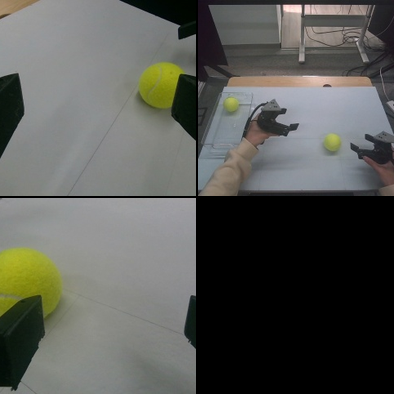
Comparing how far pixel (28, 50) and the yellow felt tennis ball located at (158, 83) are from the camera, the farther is pixel (28, 50).
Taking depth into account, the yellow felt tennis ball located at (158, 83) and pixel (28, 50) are 0.224 m apart.
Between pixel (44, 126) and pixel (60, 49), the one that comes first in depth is pixel (44, 126).
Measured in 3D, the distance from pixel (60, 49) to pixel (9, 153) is 0.201 m.
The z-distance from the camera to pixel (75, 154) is 0.211 m.
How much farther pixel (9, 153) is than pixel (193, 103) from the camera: 0.109 m.
